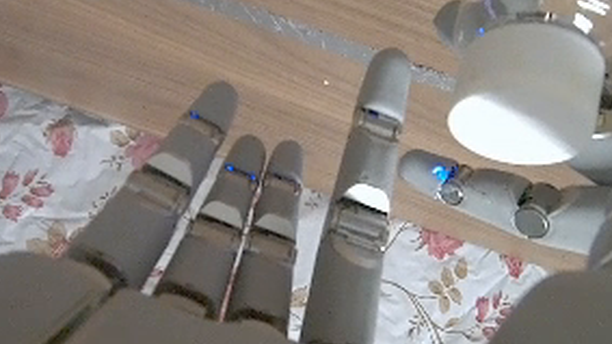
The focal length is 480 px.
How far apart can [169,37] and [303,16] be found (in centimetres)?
12.7

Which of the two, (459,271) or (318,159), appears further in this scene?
(459,271)

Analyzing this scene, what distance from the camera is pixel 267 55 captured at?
15.31 inches

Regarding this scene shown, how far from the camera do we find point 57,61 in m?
0.485

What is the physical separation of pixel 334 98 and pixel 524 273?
0.371 m

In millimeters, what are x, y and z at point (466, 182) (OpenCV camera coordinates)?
(63, 5, 192)

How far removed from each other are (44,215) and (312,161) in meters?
0.309

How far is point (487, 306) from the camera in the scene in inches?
23.38

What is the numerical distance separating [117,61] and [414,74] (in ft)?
0.894

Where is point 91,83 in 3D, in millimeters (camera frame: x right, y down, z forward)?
(-222, -83, 505)

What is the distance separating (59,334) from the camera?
0.206ft

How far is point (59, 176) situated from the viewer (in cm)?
55.6

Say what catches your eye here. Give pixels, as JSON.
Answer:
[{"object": "white cap", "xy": [528, 98]}]

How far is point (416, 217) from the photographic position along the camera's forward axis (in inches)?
23.16

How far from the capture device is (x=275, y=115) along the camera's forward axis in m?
0.467

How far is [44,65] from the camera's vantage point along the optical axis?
0.499m
